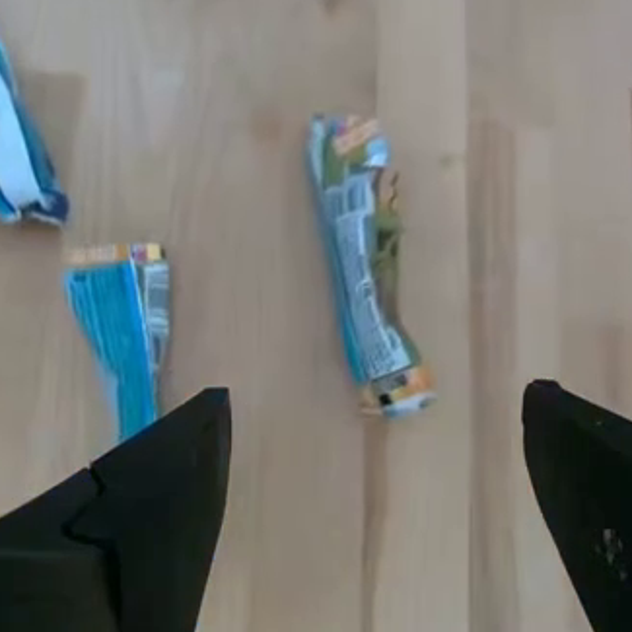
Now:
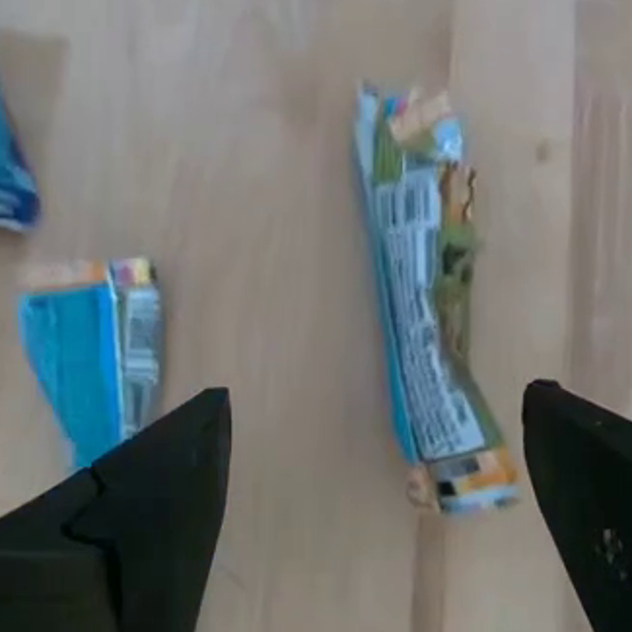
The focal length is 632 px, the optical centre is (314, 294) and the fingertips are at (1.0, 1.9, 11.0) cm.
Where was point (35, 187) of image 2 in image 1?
[65, 191]
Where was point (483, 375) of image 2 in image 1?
[408, 319]
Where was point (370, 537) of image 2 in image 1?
[330, 445]
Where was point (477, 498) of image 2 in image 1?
[406, 404]
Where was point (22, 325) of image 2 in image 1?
[69, 294]
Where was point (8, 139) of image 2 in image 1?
[44, 154]
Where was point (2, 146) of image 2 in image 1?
[42, 160]
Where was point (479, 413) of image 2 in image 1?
[406, 343]
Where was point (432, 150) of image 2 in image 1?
[366, 161]
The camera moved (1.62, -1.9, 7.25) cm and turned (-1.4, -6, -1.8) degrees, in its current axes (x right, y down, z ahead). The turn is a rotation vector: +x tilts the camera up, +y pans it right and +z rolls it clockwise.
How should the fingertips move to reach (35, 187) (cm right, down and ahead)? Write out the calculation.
In image 1: (65, 191)
Lens distortion: small
With the camera's turn undone = (65, 191) rotated by (1.4, 6, 1.8) degrees = (141, 172)
Shift in x = 141 - 35 = 106 px
Pixels from centre = 141 - 314 = -173 px
Depth = (focal length * move right - pixels from centre * move ahead) / shift = (632 * 1.62 - (-173) * 7.25) / 106 = (1023.84 - (-1254.25)) / 106 = 2278.09 / 106 = 21.5 cm
Right of the camera = (x - centre x) * depth / focal length = (35 - 314) * 21.5 / 632 = -9.5 cm
Down from the camera = (y - centre y) * depth / focal length = (187 - 294) * 21.5 / 632 = -3.6 cm
Offset = (right, down, depth) - fingertips = (-9.5, -3.6, 21.5) - (1.0, 1.9, 11.0) = (-10.5, -5.5, 10.5) cm
Between the fingers? no
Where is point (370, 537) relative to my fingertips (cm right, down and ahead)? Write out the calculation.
In image 1: (330, 445)
Lens distortion: small
With the camera's turn undone = (330, 445) rotated by (1.4, 6, 1.8) degrees = (392, 431)
Shift in y = 431 - 537 = -106 px
Pixels from centre = 431 - 294 = 137 px
Depth = (focal length * move down - pixels from centre * move ahead) / shift = (632 * (-1.9) - 137 * 7.25) / (-106) = (-1200.8 - 993.25) / (-106) = -2194.05 / (-106) = 20.7 cm
Right of the camera = (x - centre x) * depth / focal length = (370 - 314) * 20.7 / 632 = 1.8 cm
Down from the camera = (y - centre y) * depth / focal length = (537 - 294) * 20.7 / 632 = 8.0 cm
Offset = (right, down, depth) - fingertips = (1.8, 8.0, 20.7) - (1.0, 1.9, 11.0) = (0.8, 6.1, 9.7) cm
Between the fingers? no
